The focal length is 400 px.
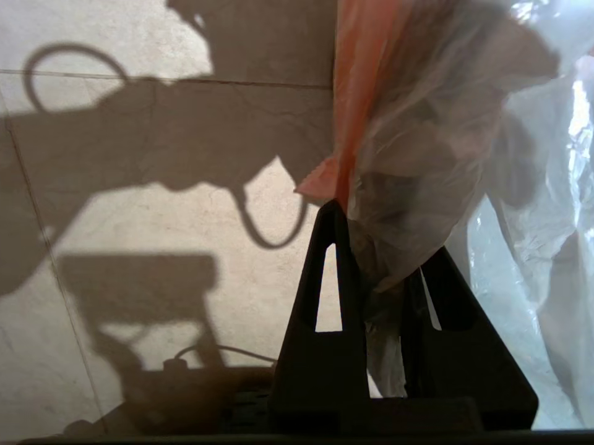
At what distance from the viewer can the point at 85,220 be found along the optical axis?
400mm

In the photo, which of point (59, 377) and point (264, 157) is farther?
point (59, 377)

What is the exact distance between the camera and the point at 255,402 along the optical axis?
44.8cm

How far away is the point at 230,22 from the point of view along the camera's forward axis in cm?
32.5

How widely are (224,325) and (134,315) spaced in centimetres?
9.7

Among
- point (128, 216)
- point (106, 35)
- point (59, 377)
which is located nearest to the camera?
point (106, 35)

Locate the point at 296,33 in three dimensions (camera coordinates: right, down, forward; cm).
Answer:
(0.0, -15.5, 33.1)

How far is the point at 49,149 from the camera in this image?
36.6 cm

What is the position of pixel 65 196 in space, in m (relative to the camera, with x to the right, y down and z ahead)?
(-0.211, -0.024, 0.387)

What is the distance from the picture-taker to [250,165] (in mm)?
382

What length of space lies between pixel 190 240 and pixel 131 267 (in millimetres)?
69

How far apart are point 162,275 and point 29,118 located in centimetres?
18.2

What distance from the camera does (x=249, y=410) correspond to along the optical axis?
0.44m

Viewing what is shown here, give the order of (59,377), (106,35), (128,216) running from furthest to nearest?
(59,377)
(128,216)
(106,35)

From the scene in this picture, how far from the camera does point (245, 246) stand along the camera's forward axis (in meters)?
0.42

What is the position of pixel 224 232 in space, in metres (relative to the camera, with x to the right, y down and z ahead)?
(-0.072, 0.010, 0.415)

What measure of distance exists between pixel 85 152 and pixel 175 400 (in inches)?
12.85

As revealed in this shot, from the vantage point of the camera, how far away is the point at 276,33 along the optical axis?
1.083ft

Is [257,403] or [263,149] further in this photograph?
[257,403]

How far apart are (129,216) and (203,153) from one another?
0.323ft

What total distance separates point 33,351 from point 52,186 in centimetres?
21.2

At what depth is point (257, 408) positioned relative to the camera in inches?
17.25

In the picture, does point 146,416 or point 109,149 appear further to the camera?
point 146,416
